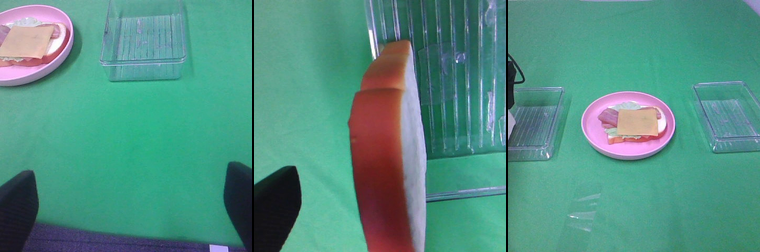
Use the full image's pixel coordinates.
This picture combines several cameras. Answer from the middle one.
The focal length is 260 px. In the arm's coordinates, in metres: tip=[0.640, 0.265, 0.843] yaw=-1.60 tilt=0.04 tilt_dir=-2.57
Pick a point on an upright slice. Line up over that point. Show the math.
Upright slice: pixel (395, 173)
Going straight down, the gripper lands at: (404, 182)
Error right in the picture ~ -0.005 m
Error up in the picture ~ 0.020 m
Picture right, in the arm's axes = (cos(yaw), sin(yaw)) = (cos(-1.60), sin(-1.60)) = (-0.029, -1.000)
Picture up, in the arm's axes = (-sin(yaw), cos(yaw)) = (1.000, -0.029)
Move = error right * picture right + error up * picture up = -0.005 * (-0.029, -1.000) + 0.020 * (1.000, -0.029) = (0.020, 0.004) m
Goal = tip + move = (0.640, 0.265) + (0.020, 0.004) = (0.660, 0.269) m
Distance to move = sqrt(0.020**2 + 0.004**2) = 0.02040 m
Already lined up (within 0.02 m)? 0.02040 >= 0.02, so no
